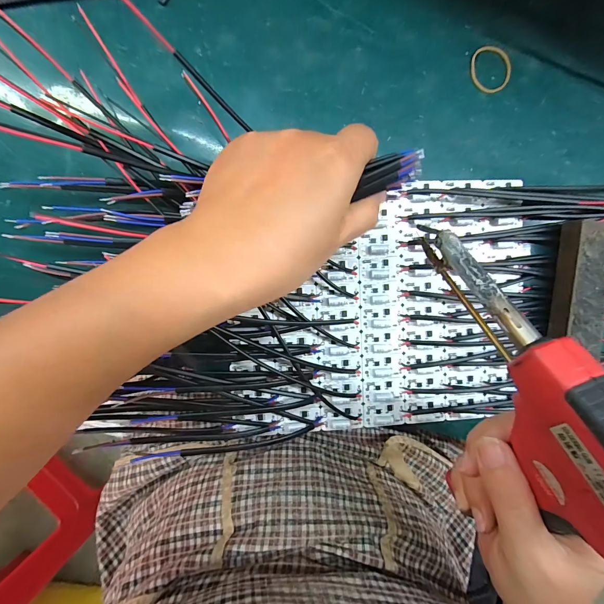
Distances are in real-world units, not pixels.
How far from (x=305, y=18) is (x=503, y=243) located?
234mm

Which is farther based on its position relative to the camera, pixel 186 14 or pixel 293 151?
pixel 186 14

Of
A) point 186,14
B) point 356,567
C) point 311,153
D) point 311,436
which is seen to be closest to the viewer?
point 311,153

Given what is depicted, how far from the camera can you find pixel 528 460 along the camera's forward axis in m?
0.158

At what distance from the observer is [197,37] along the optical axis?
0.225 metres

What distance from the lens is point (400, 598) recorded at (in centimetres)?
21.2

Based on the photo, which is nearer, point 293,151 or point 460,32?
point 293,151

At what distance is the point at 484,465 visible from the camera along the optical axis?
6.71 inches

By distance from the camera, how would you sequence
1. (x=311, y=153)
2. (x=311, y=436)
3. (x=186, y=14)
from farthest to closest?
(x=311, y=436)
(x=186, y=14)
(x=311, y=153)

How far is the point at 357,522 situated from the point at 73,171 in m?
0.358

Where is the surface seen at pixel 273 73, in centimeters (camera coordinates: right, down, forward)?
(-2.1, -17.3, 22.8)

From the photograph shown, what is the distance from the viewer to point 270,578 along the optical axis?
8.46 inches

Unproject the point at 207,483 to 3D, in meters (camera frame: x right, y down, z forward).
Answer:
(-0.087, 0.168, 0.292)

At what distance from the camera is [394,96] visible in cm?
23.7

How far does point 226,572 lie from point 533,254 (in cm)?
35.6

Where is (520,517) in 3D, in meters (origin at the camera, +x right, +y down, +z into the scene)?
(0.110, 0.107, 0.154)

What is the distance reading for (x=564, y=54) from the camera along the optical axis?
246 mm

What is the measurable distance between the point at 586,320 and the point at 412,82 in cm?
23.2

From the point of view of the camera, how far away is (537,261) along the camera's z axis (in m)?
0.249

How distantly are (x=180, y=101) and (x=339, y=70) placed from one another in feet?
0.404

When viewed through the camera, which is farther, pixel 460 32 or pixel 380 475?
pixel 380 475

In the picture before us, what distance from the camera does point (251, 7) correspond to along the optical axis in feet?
0.737

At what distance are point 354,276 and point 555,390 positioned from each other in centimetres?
14.3
